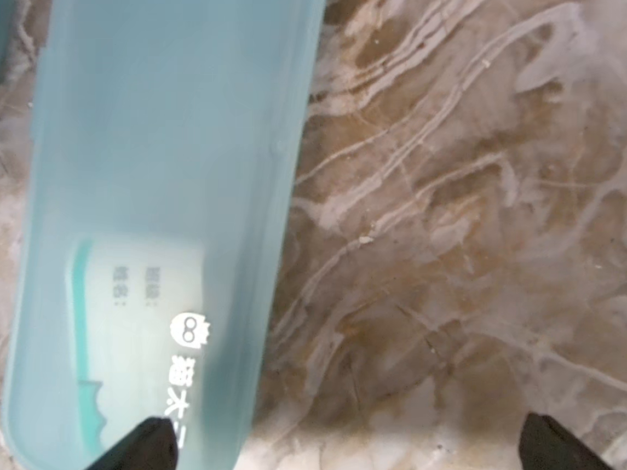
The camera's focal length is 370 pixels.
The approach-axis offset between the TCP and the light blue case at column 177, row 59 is 5.0 cm.
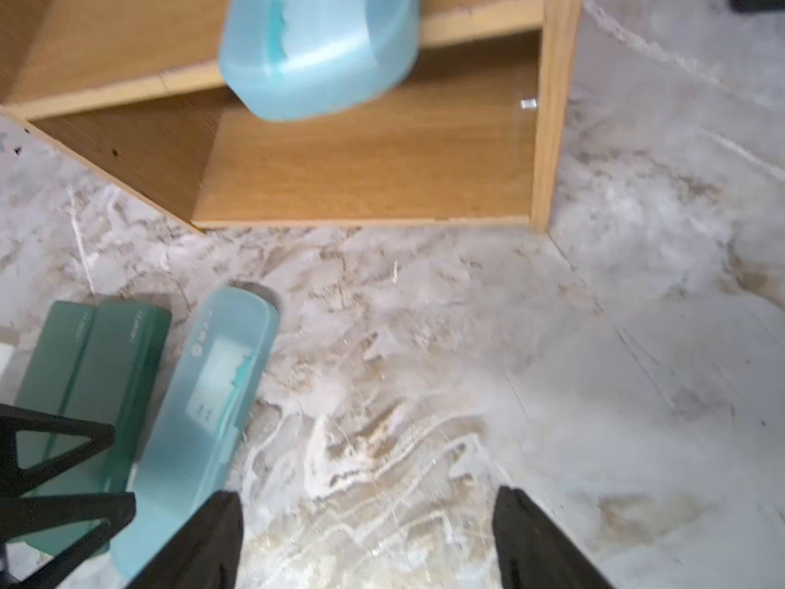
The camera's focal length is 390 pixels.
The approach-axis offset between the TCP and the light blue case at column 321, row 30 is 8.7 cm.
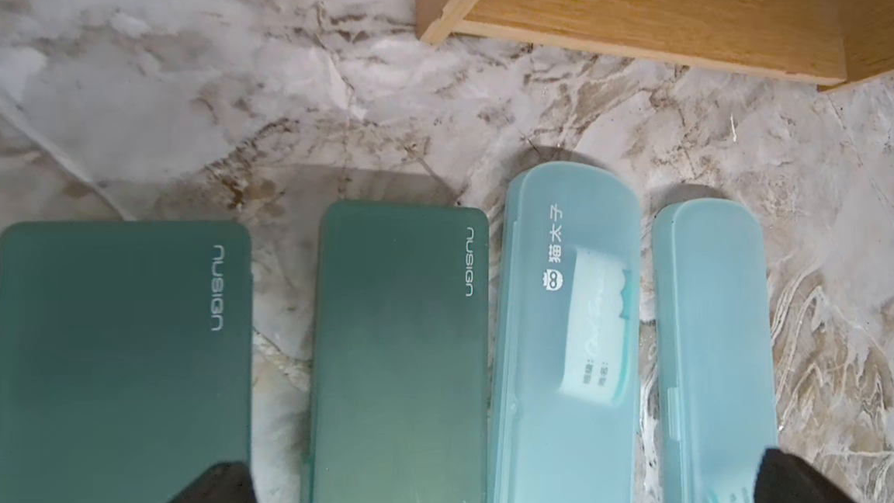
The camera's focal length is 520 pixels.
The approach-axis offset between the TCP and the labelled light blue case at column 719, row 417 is 13.8 cm.
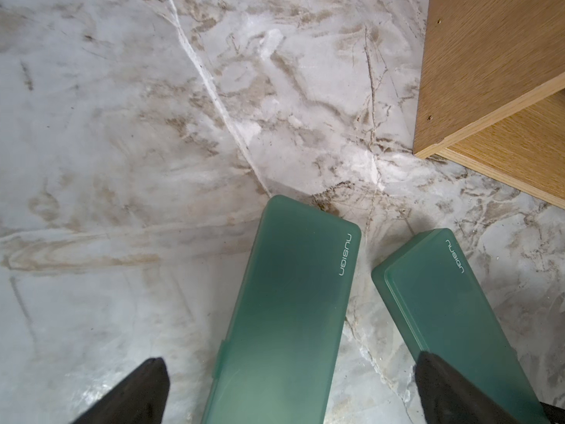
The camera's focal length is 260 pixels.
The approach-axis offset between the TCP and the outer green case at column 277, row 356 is 3.8 cm.
